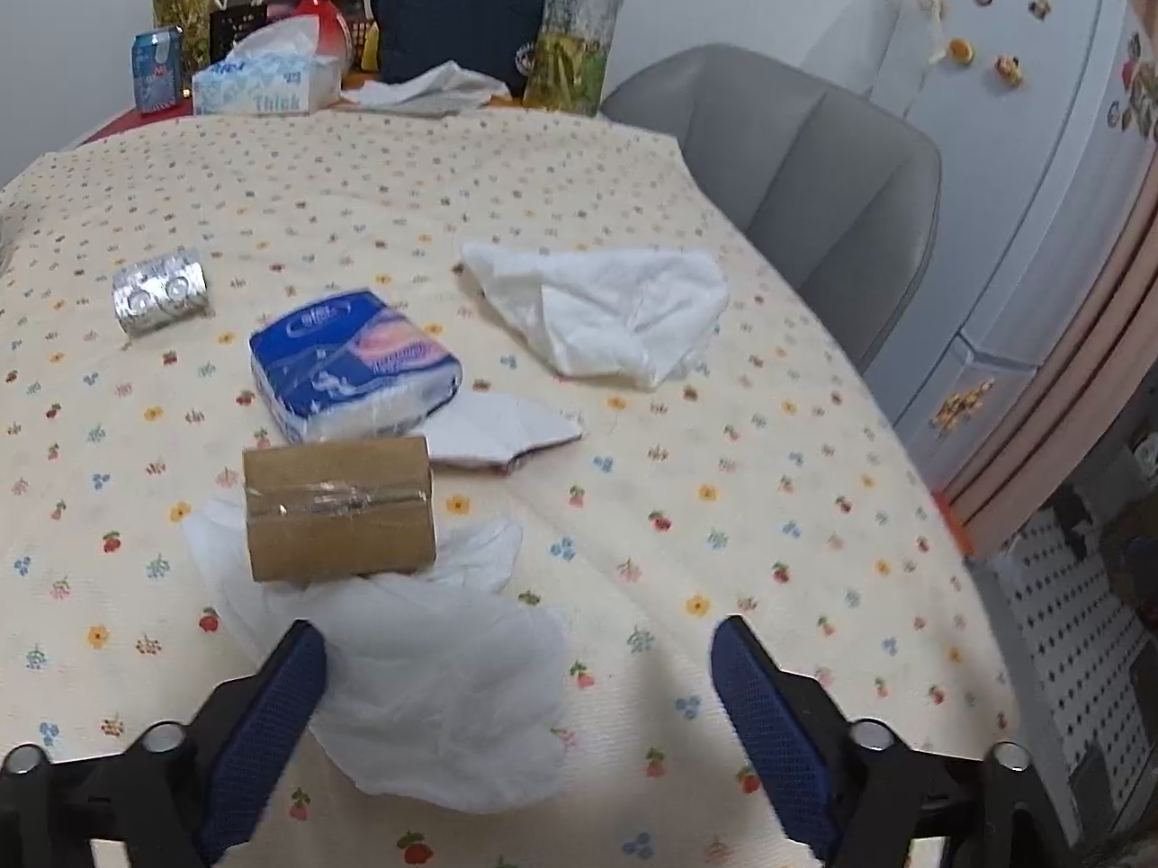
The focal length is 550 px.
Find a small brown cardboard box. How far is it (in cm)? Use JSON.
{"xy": [338, 506], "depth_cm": 12.3}
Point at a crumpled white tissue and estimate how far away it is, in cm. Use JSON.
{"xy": [444, 693], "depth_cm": 11.4}
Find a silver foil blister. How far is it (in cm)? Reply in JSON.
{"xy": [161, 292], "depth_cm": 18.8}
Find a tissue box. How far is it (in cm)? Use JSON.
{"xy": [267, 82], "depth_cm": 38.5}
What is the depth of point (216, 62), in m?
0.542
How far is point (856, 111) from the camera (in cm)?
48.9
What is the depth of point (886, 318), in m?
0.472
